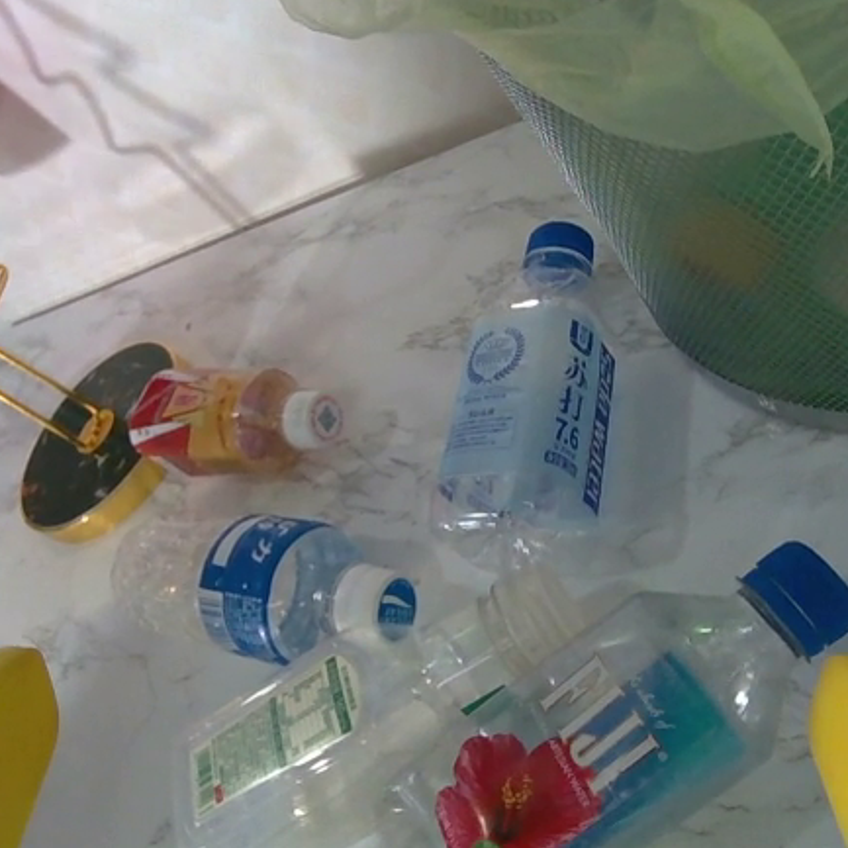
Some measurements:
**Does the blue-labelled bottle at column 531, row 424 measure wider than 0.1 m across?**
Nope.

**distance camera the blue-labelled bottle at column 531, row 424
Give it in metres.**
0.291 m.

